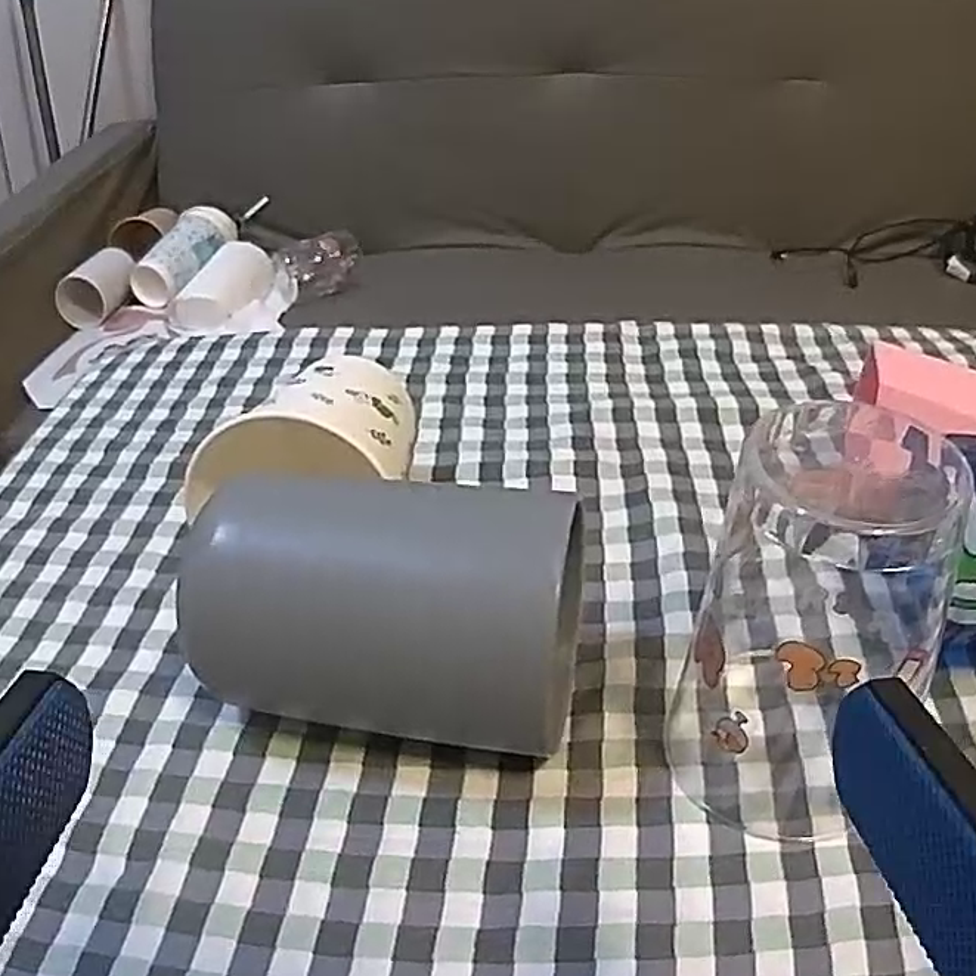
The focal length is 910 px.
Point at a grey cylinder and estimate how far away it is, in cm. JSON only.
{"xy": [415, 610], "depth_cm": 21.1}
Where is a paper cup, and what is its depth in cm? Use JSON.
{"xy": [95, 290], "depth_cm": 102.4}
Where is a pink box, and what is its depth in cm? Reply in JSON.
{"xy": [948, 396], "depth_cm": 28.8}
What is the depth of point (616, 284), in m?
1.040
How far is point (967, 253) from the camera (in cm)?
104.7
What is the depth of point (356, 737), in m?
0.248
